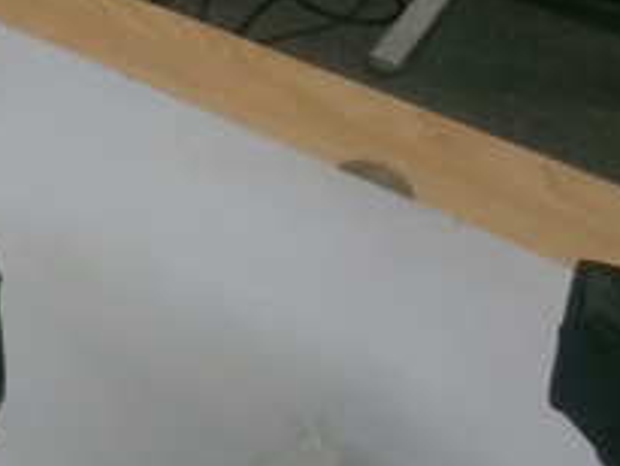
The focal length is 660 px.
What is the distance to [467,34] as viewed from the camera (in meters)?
1.59

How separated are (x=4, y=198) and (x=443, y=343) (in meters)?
0.22

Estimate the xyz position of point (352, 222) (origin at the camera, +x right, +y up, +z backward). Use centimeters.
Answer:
(2.0, 0.5, -34.0)

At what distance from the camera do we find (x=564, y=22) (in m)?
1.69

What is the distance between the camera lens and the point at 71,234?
304 millimetres

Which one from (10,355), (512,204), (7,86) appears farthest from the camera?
(512,204)

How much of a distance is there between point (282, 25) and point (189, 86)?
3.819ft

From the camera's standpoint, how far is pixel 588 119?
4.812 ft

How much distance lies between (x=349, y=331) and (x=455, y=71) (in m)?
1.30

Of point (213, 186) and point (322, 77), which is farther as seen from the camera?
point (322, 77)

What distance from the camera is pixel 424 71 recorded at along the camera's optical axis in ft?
4.87

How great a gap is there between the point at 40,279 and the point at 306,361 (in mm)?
125

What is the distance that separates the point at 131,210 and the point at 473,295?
0.556 ft

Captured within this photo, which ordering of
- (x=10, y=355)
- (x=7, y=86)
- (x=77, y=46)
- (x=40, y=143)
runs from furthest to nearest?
(x=77, y=46), (x=7, y=86), (x=40, y=143), (x=10, y=355)

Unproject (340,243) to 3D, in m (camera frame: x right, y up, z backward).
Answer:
(0.014, -0.005, -0.330)

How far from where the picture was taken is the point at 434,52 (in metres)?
1.53

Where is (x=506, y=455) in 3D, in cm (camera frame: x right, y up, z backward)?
(7.8, -9.0, -27.7)

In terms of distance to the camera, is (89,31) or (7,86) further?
(89,31)

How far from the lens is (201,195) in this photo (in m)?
0.33

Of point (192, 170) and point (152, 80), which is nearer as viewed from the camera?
point (192, 170)

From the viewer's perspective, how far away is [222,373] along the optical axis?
0.27 meters

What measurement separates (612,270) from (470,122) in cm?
136.2

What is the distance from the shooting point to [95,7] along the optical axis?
452 mm
